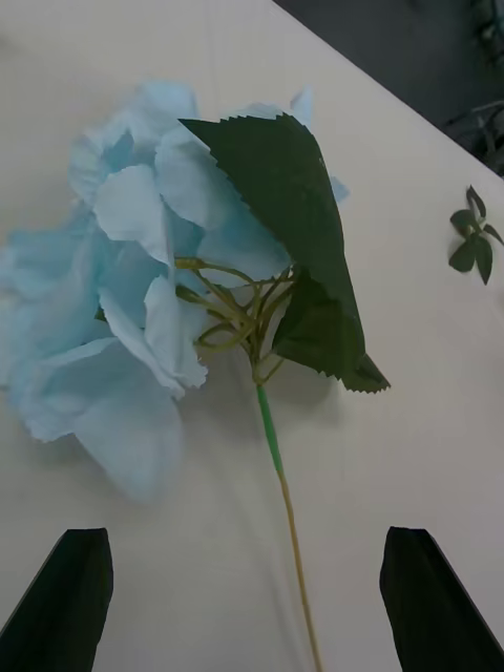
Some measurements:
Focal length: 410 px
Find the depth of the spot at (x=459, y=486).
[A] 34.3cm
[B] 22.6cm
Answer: A
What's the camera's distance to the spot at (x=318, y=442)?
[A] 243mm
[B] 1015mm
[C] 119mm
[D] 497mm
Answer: A
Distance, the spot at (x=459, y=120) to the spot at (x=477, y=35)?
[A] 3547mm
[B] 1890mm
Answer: B
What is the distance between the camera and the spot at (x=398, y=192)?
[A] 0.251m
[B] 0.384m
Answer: B
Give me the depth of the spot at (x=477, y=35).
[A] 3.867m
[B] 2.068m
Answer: A
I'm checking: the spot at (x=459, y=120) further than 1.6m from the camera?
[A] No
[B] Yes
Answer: B
